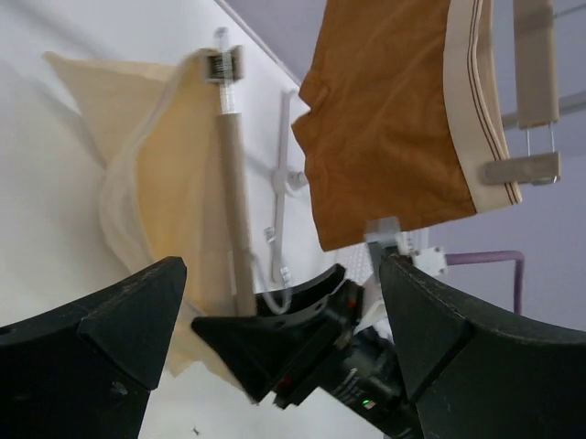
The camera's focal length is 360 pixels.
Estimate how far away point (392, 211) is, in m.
0.359
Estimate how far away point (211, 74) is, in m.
0.236
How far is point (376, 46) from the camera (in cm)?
40.4
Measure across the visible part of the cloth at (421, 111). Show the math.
Actual size ~ 23.9 cm
Edges: (293, 130), (498, 100)
Size in pixels = sqrt((498 - 293)**2 + (130 - 100)**2) = 207 px
